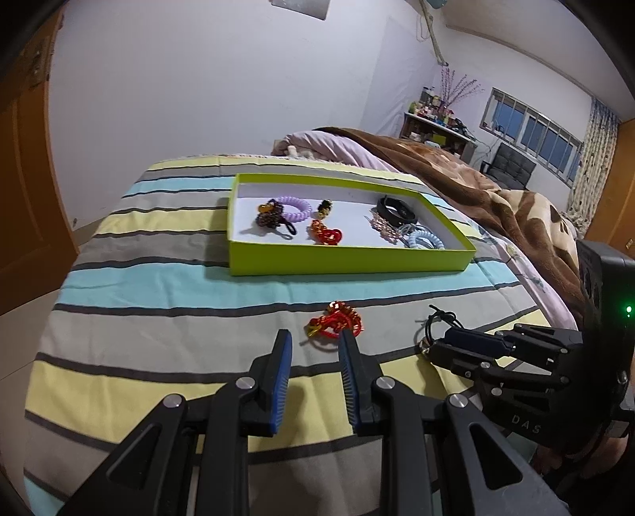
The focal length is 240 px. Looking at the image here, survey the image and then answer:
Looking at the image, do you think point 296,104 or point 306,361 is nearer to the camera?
point 306,361

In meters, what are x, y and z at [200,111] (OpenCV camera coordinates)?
(-0.561, -0.802, 0.919)

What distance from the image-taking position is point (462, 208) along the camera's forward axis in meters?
0.61

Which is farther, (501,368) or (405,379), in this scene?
(405,379)

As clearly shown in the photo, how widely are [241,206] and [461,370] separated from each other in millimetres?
277

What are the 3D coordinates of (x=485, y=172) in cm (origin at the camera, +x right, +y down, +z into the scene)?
(172.6, -100.7, 184.1)

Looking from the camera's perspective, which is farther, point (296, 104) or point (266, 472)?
point (296, 104)

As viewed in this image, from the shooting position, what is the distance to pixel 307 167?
0.42 m

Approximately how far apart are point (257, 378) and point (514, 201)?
1011mm

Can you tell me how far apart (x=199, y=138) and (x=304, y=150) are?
2.365ft

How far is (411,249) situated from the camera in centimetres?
21.7

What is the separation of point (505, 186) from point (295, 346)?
249.7 centimetres

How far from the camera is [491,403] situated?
0.10 m

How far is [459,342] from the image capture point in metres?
0.17

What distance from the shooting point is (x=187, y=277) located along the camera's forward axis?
0.18m

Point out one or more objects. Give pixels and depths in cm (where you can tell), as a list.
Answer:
- brown blanket [496,199]: 64.3 cm
- lime-green tray [349,262]: 21.1 cm
- hair tie [437,326]
- red knotted ornament [335,324]

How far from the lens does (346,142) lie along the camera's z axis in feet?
2.15

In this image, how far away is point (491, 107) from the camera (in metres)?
1.59
